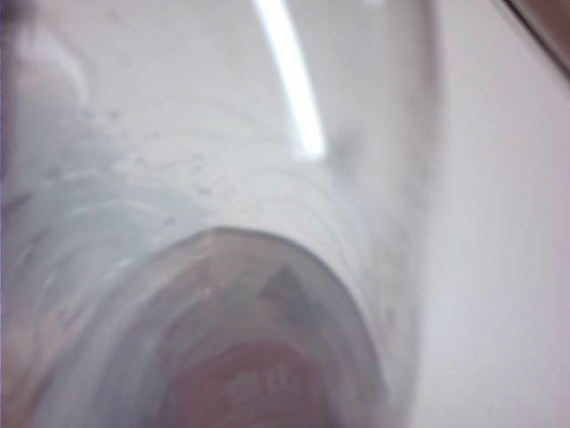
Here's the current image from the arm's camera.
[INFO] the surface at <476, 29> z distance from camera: 34.2 cm
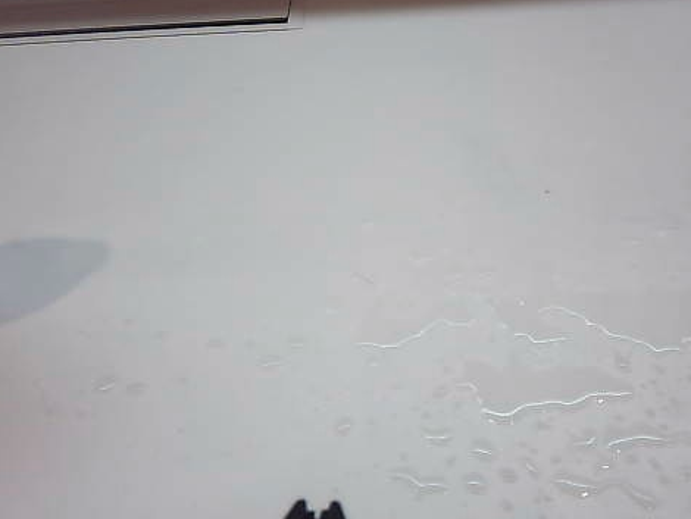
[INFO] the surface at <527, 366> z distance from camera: 26.6 cm
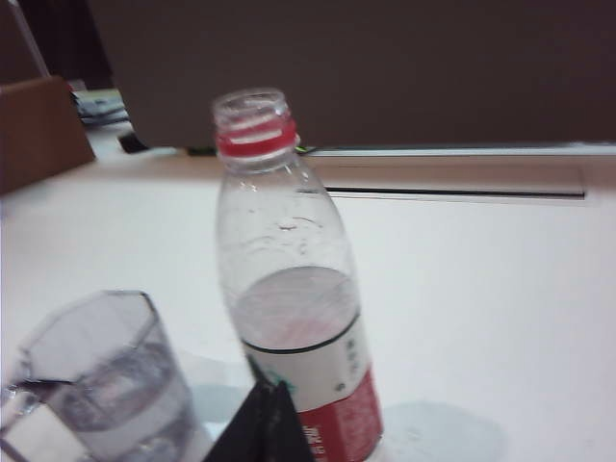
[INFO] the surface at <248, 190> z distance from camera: 17.2 cm
